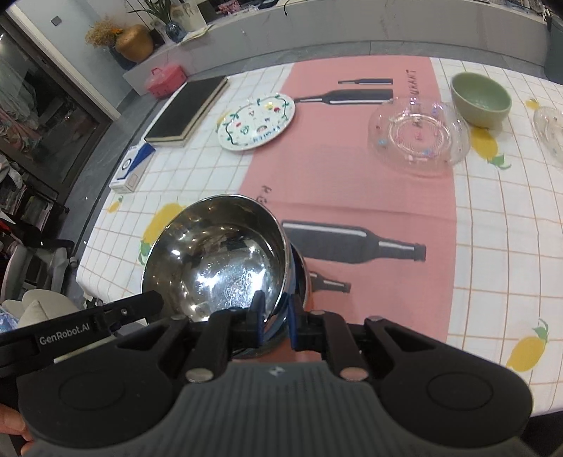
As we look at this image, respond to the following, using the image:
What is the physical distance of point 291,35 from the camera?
1.253 m

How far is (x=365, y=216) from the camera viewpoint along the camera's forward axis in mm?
302

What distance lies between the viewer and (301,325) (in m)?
0.095

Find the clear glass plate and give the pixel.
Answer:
(419,135)

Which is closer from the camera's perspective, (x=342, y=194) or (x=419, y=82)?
(x=342, y=194)

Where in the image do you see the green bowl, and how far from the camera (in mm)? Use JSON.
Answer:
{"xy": [480, 98], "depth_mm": 275}

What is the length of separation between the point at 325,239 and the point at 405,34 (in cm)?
147.6

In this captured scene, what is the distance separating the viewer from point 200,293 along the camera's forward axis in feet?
0.633

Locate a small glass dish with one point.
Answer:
(551, 130)

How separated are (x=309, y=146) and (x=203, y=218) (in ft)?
0.802

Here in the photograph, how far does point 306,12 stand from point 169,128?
1.224 metres

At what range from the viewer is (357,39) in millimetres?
1160

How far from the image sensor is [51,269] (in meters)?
1.164

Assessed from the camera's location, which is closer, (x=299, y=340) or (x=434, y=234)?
(x=299, y=340)

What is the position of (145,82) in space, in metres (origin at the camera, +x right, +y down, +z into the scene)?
(-1.194, -1.395, 1.866)

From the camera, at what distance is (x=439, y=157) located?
0.294 meters

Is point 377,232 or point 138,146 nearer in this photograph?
point 377,232

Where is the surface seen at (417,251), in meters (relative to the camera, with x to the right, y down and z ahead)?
(0.154, 0.017, 0.262)

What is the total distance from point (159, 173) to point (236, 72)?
4.312 feet

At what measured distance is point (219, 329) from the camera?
0.269 ft
